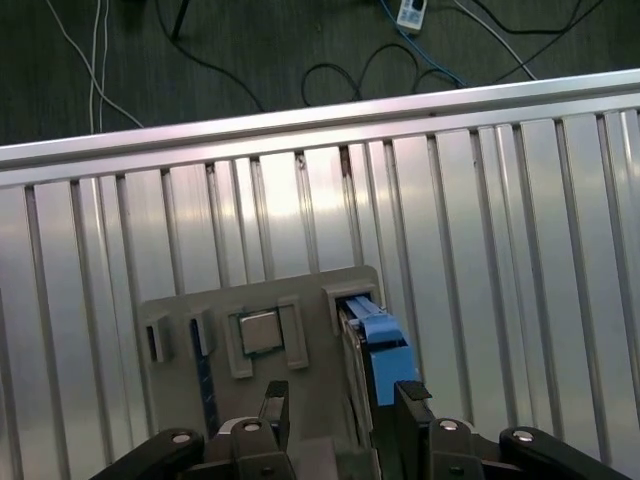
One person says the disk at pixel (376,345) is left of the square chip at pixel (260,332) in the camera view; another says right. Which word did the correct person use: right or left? right
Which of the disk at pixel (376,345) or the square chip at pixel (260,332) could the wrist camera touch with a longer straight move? the square chip
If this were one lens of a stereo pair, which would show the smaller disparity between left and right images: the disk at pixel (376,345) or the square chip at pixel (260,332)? the square chip
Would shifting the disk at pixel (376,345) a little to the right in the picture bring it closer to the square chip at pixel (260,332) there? no
